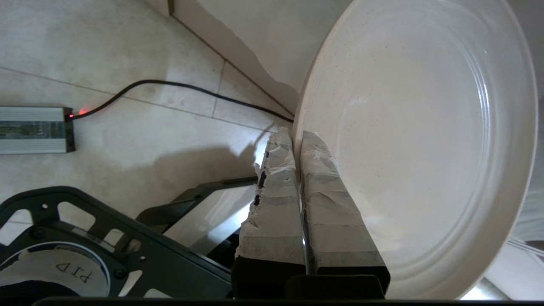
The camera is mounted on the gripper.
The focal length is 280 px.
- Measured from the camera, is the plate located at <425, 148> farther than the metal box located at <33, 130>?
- no
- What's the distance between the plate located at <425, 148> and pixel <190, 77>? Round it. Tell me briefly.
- ~25in
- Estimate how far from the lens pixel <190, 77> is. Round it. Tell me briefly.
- The depth is 27in.
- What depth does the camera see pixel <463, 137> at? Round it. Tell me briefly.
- That's 7in.
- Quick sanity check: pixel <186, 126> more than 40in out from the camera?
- no
